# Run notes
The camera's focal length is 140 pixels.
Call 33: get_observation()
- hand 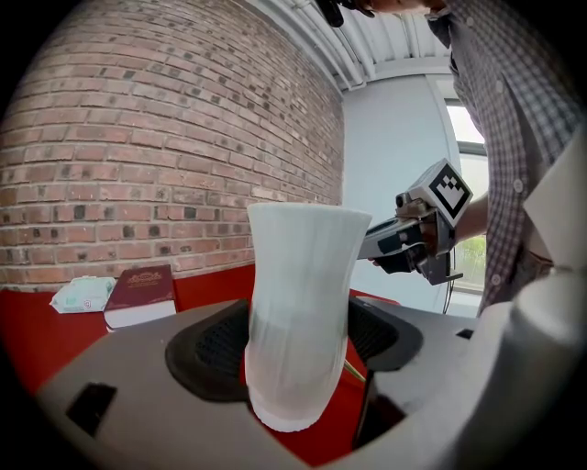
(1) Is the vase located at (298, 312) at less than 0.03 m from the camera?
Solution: Nope.
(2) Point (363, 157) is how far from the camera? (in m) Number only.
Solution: 1.242
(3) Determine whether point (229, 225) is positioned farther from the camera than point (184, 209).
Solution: Yep.
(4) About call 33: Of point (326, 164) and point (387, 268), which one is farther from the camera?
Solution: point (326, 164)
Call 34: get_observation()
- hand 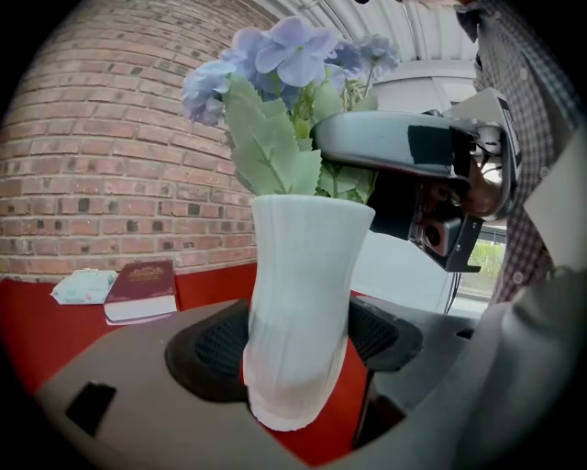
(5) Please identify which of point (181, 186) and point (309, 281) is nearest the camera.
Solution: point (309, 281)
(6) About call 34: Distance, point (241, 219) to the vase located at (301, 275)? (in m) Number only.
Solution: 0.562
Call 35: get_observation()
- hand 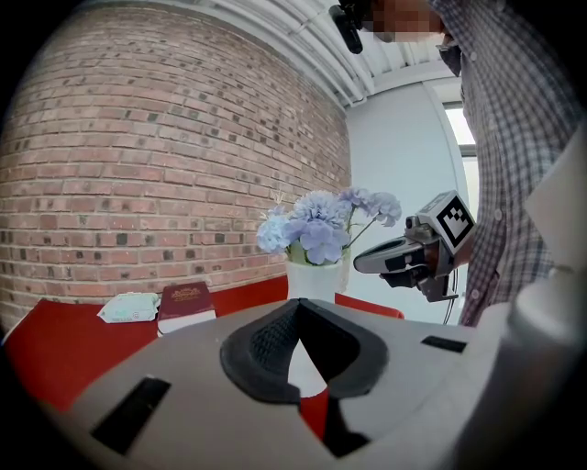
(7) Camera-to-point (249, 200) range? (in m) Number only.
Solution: 0.628
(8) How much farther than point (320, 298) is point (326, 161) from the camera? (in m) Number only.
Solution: 0.922
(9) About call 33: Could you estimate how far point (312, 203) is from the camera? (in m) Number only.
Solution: 0.970
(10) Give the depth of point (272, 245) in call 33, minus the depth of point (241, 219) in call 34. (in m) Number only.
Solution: -0.504
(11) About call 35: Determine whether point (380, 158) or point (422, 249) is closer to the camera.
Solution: point (422, 249)
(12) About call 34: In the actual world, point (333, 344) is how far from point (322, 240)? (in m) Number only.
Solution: 0.063
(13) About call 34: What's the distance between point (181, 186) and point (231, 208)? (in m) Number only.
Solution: 0.203
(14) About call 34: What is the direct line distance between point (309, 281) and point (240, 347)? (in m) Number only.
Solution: 0.063
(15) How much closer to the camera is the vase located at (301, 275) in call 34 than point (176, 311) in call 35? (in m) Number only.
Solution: 0.200
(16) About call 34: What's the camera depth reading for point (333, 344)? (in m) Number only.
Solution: 0.066
